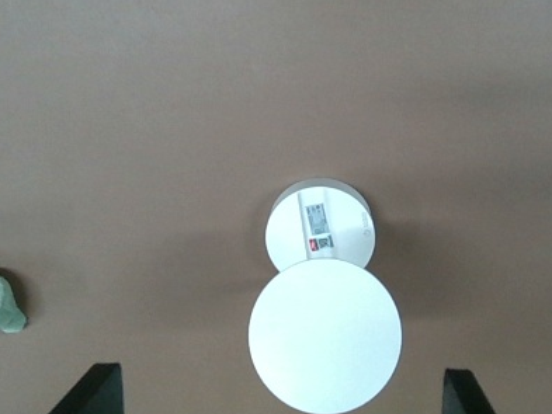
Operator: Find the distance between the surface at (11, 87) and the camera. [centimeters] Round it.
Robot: 60 centimeters
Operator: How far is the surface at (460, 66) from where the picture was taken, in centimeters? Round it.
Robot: 55 centimeters
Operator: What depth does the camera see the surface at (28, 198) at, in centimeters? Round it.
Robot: 63 centimeters
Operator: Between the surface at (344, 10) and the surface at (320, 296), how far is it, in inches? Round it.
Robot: 12 inches
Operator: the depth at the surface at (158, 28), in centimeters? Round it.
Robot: 56 centimeters
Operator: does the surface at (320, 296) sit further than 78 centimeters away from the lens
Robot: no
